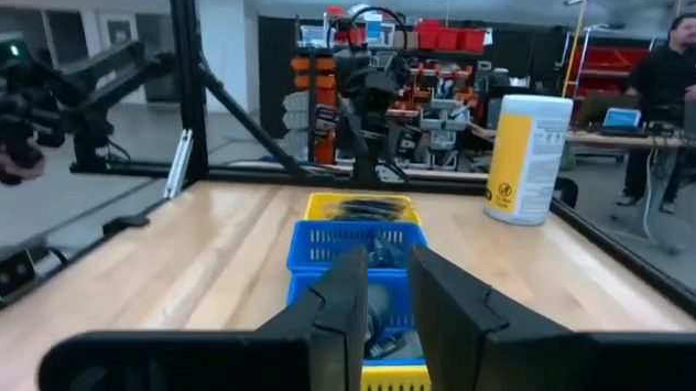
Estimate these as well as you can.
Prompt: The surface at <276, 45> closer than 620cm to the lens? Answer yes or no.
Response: Yes.

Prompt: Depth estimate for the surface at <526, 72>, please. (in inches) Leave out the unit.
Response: 174.1

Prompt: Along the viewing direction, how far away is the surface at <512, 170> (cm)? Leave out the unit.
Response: 58.9

